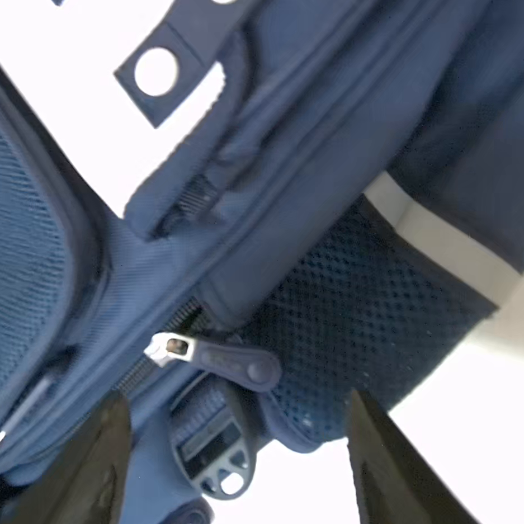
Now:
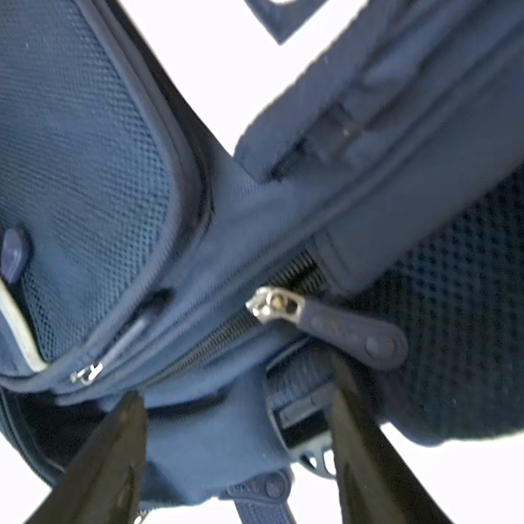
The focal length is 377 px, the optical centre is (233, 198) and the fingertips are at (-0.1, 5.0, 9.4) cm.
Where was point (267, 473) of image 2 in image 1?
[182, 512]
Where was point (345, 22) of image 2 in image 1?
[202, 113]
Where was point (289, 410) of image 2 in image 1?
[190, 443]
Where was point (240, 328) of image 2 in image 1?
[142, 374]
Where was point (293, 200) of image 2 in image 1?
[179, 254]
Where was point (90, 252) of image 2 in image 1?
out of view
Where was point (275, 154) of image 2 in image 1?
[154, 218]
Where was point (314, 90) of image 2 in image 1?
[180, 166]
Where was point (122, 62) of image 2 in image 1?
[16, 143]
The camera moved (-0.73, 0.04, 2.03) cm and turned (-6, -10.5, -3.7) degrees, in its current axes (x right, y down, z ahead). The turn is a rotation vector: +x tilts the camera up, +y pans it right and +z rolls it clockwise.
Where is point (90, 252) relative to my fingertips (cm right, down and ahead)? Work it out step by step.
Same point in image 1: out of view, so can't triangulate
Depth: about 12.8 cm
Right of the camera = (x - centre x) * depth / focal length = (90 - 233) * 12.8 / 377 = -4.9 cm
Down from the camera = (y - centre y) * depth / focal length = (252 - 198) * 12.8 / 377 = 1.8 cm
From the fingertips = (right, down, depth) - fingertips = (-4.9, 1.8, 12.8) - (-0.1, 5.0, 9.4) = (-4.8, -3.2, 3.4) cm
Between the fingers? no
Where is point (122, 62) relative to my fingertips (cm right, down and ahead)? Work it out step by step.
Same point in image 1: (16, 143)
Lens distortion: small, but non-square pixels can throw off triangulation
Depth: about 11.2 cm
Right of the camera: about -3.3 cm
Down from the camera: about -3.8 cm
From the fingertips = (right, down, depth) - fingertips = (-3.3, -3.8, 11.2) - (-0.1, 5.0, 9.4) = (-3.2, -8.8, 1.8) cm
Between the fingers? no
